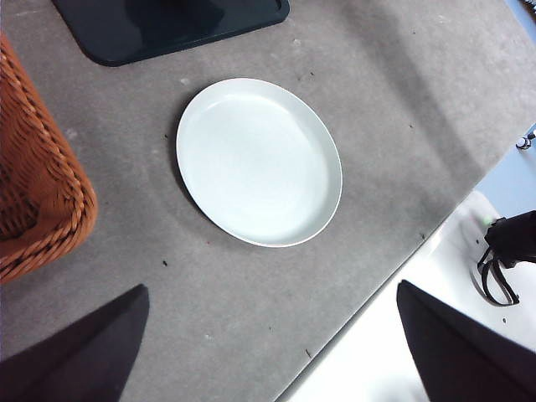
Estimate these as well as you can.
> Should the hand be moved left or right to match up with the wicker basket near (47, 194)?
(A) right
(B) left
(B)
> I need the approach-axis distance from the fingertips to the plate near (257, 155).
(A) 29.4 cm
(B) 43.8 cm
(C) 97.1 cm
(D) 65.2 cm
(A)
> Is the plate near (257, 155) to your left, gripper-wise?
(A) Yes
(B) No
(A)
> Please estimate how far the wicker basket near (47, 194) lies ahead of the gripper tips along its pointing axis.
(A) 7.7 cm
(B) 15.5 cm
(B)
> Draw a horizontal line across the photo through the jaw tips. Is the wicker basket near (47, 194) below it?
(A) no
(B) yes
(A)
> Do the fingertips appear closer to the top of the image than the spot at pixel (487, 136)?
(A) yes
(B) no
(B)
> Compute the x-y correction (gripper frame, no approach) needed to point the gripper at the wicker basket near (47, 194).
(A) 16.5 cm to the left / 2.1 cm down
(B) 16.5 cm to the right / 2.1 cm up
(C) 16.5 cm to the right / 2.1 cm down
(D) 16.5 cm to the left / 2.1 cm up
(A)
